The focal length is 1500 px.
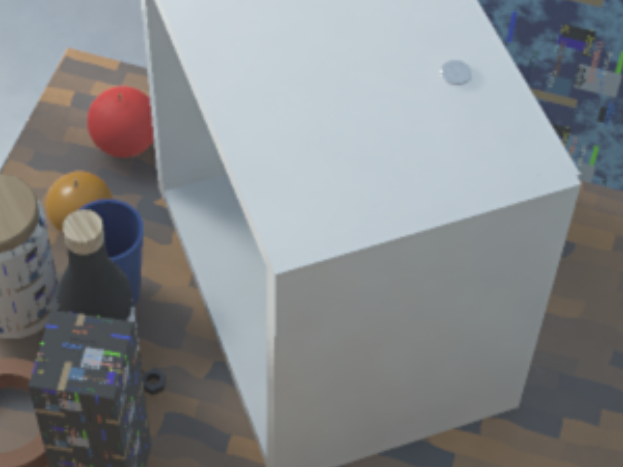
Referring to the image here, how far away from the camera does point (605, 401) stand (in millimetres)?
1339

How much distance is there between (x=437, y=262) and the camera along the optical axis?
1.077 metres

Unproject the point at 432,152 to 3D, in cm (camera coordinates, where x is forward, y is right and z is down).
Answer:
(107.5, 8.7, -5.8)

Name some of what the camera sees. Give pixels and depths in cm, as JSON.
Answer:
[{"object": "box", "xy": [92, 411], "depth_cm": 111.9}, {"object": "jar", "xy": [3, 256], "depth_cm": 125.1}]

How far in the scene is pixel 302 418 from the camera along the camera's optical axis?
1199 millimetres

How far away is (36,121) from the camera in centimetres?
150.3

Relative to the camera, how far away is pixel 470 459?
4.276 ft

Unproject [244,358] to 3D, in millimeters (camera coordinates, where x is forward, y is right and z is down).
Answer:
(1335, -60, 110)

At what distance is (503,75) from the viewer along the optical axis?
1.118 meters

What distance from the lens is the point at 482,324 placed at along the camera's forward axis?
3.876ft

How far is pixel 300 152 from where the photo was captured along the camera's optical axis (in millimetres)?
1072
